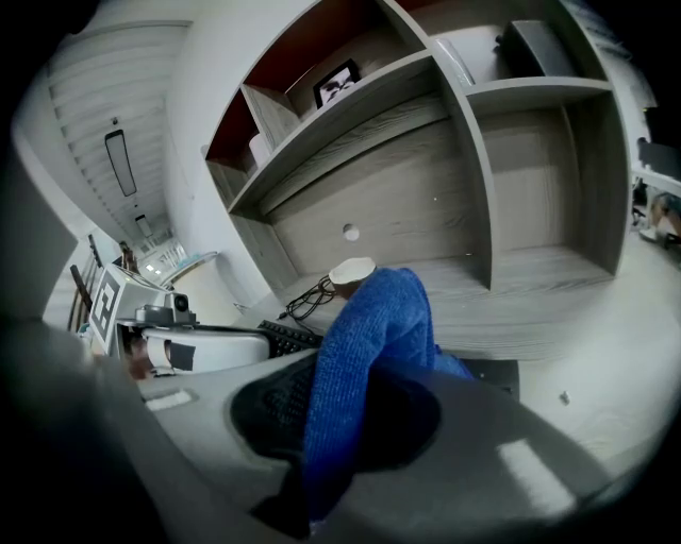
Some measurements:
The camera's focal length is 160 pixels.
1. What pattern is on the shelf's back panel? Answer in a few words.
Wood grain
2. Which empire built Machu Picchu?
Machu Picchu was built by the Inca Empire in the 15th century.
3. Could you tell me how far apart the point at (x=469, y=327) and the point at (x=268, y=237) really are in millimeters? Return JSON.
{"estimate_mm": 629}
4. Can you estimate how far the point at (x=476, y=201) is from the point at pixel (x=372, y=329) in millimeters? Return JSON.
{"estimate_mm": 291}
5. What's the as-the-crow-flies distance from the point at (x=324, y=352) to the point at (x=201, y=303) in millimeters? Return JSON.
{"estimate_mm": 1280}
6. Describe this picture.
A fisheye view shows a blue fabric item in front of a grey wooden shelving unit, with a keyboard, cables and other equipment to the left in a bright white room.
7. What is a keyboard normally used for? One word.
Typing
